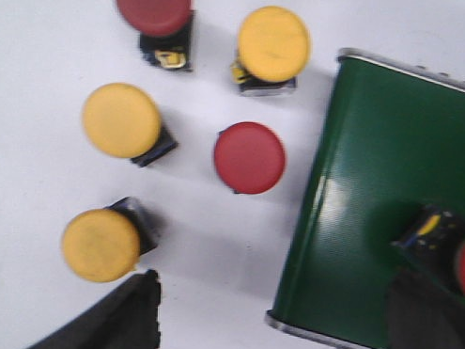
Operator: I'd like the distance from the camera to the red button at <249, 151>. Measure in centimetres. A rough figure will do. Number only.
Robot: 24
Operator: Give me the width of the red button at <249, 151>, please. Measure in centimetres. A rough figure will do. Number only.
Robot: 4
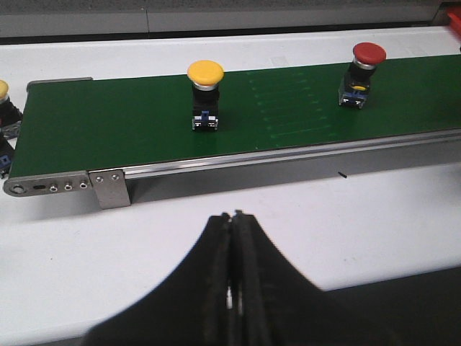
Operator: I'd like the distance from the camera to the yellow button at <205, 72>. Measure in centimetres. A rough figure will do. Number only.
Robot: 37
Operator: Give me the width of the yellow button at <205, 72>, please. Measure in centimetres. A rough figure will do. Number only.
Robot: 4
